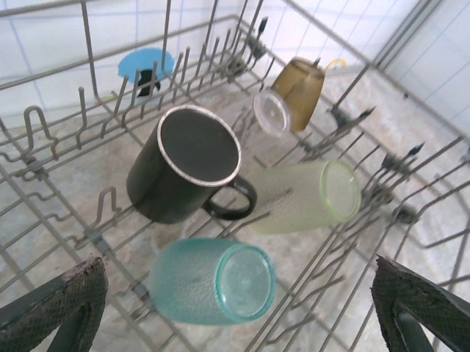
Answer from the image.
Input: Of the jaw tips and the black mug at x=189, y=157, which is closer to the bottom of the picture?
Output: the jaw tips
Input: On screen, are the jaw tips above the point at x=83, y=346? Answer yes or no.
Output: yes
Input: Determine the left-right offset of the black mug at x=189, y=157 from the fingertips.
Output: 3.8 centimetres to the left
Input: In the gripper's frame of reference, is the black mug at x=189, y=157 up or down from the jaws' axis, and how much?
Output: 2.0 centimetres down
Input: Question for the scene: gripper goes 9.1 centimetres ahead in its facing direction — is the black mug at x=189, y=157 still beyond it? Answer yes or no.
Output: yes
